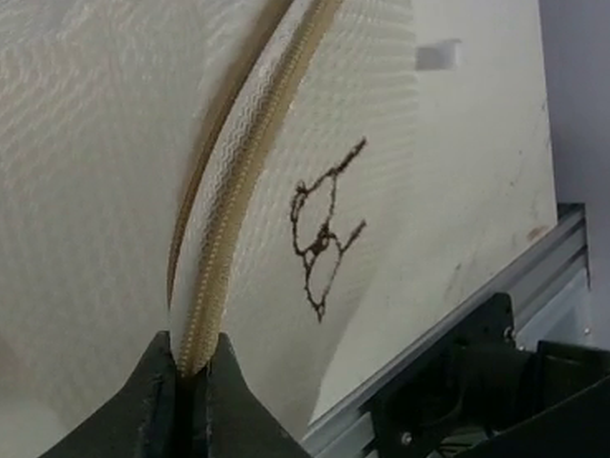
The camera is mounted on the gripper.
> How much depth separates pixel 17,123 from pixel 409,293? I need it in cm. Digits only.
32.2
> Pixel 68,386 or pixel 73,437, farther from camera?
pixel 68,386
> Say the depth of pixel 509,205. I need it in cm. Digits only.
59.7
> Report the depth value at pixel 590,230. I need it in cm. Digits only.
71.6
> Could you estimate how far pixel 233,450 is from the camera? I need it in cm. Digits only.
8.1
